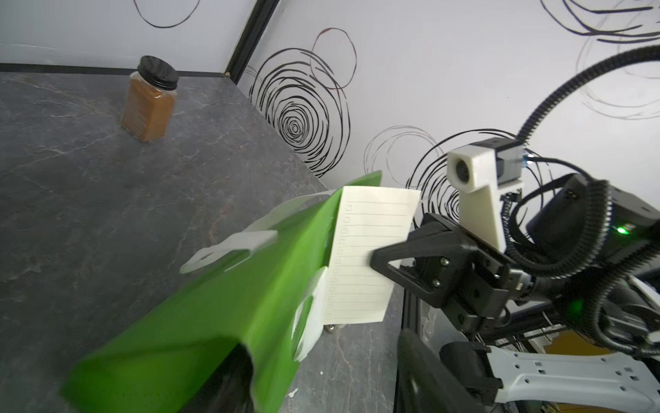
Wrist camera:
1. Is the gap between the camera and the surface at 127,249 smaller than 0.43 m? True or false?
true
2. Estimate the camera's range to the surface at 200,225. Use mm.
approximately 340 mm
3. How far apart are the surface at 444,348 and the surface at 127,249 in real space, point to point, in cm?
approximately 50.7 cm
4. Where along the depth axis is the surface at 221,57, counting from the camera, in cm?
approximately 57.7 cm
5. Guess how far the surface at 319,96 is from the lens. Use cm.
approximately 60.3 cm
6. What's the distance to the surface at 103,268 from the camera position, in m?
approximately 0.243 m
